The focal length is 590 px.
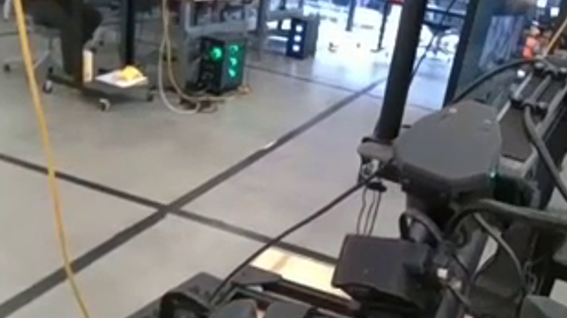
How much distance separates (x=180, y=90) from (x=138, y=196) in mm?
1833

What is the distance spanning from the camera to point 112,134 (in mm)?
3889

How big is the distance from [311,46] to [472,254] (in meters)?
5.646

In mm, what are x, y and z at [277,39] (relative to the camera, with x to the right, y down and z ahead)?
(-47, -1186, 6093)

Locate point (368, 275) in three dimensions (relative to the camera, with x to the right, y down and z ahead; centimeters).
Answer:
(5.1, 6.9, 34.2)

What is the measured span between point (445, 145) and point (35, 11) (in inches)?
179.74

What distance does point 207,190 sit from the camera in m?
3.274

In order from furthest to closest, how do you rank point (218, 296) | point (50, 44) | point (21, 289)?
point (50, 44)
point (21, 289)
point (218, 296)

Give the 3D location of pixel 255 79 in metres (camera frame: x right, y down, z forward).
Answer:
(-0.251, -0.733, 5.693)

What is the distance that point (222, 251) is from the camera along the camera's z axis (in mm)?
2696

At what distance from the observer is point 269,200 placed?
10.743 ft

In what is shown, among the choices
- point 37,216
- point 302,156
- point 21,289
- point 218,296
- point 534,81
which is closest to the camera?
point 534,81

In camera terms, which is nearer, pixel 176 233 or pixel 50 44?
pixel 176 233

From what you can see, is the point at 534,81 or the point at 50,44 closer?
the point at 534,81

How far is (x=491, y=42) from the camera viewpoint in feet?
3.768

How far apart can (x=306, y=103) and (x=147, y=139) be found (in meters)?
1.738

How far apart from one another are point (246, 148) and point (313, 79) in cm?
206.2

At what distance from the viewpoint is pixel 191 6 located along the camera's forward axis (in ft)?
16.011

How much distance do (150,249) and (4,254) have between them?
574mm

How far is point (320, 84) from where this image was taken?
5.708 metres

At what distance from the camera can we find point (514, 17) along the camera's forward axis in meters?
1.283

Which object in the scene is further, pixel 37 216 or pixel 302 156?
pixel 302 156

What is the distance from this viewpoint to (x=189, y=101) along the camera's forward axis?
15.552 ft
